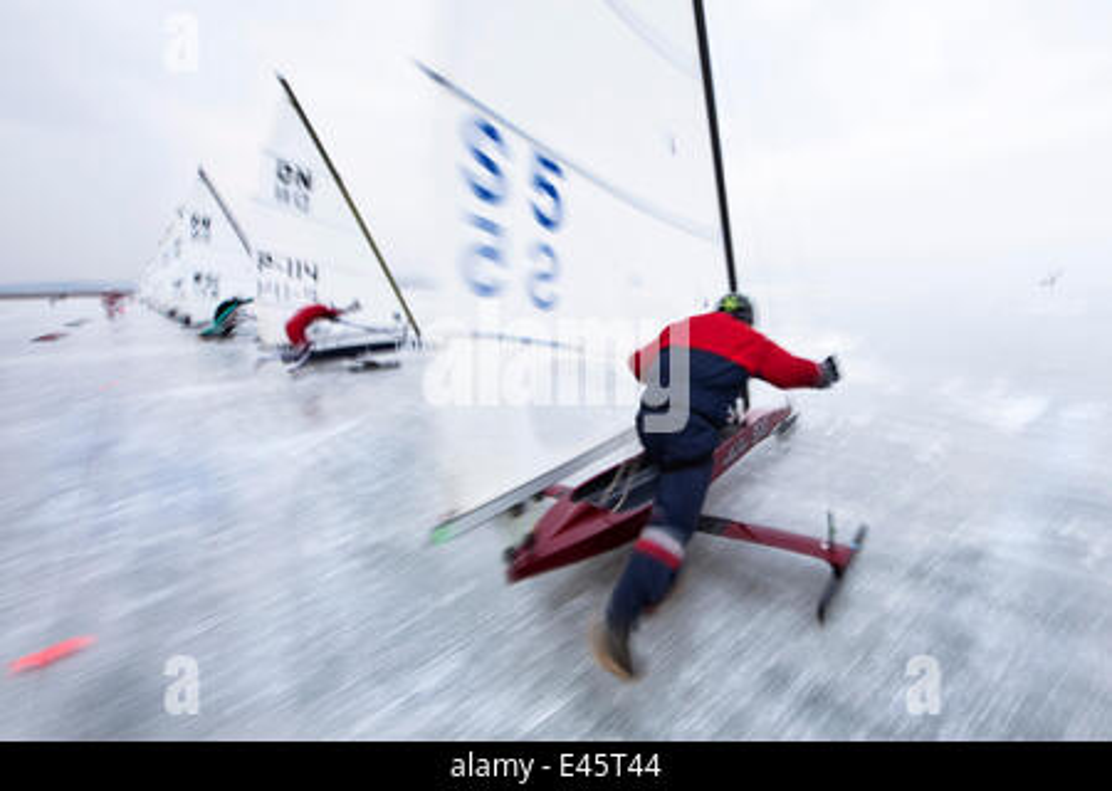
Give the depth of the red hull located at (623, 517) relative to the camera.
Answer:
Somewhere near 306.0 centimeters.
